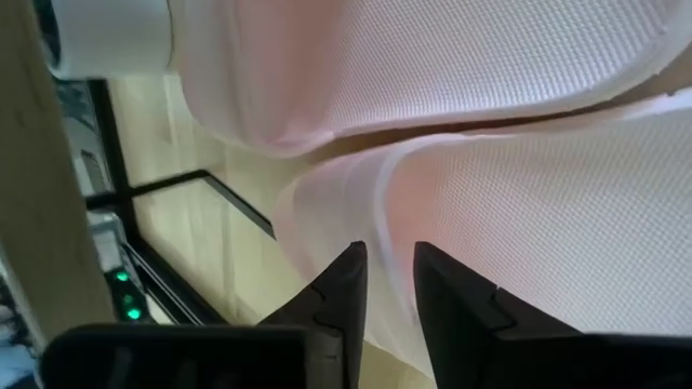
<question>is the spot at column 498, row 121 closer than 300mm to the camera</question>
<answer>Yes</answer>
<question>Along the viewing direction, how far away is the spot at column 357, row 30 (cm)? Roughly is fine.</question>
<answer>Roughly 16cm from the viewpoint.</answer>
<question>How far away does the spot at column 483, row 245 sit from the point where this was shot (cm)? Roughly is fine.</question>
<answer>Its depth is about 14cm.</answer>
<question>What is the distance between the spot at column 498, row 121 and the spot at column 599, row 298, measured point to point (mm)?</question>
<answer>74mm</answer>
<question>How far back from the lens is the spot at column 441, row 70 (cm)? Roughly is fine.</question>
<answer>About 14cm.</answer>
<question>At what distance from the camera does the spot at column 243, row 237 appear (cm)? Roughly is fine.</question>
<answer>30cm or so.</answer>
